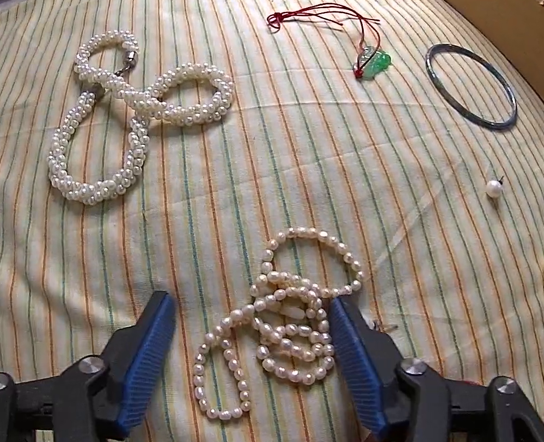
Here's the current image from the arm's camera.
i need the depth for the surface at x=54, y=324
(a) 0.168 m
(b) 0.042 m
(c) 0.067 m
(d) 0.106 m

(d) 0.106 m

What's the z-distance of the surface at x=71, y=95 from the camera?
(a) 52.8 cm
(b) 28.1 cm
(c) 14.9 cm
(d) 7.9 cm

(c) 14.9 cm

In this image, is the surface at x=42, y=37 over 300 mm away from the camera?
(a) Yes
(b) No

(b) No

